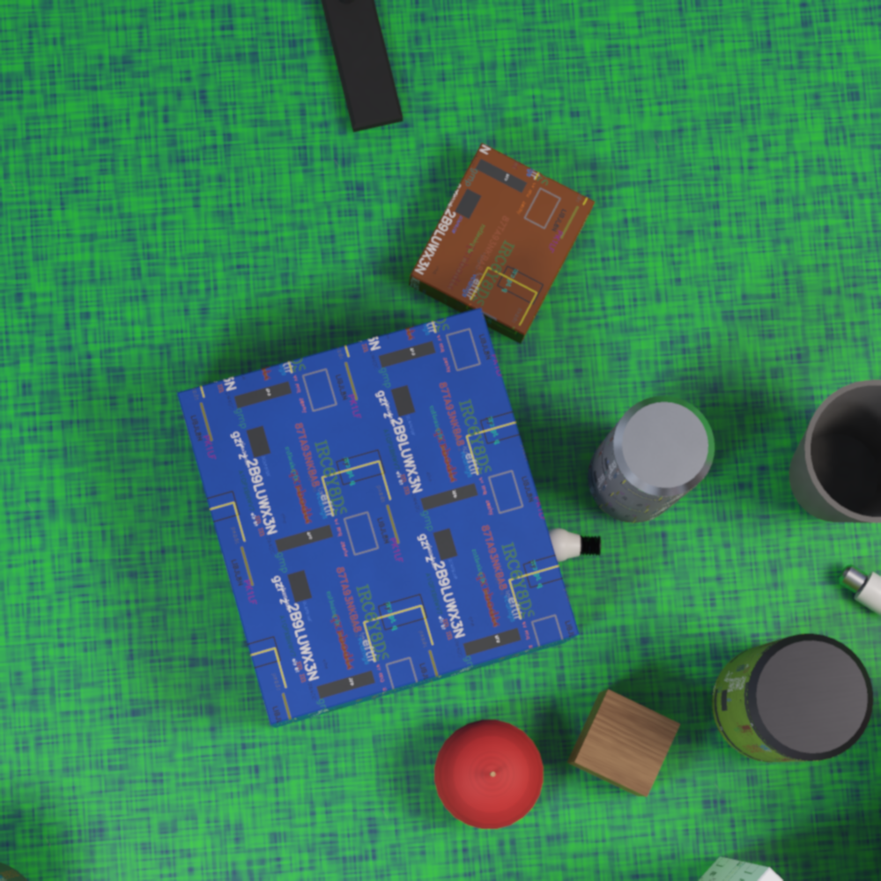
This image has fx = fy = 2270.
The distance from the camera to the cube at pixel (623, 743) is 1.24 m.
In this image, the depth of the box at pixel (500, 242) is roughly 1.30 m.
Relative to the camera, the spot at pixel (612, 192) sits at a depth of 1.33 m.
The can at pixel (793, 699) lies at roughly 1.17 m from the camera.
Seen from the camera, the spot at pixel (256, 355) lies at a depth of 1.31 m.
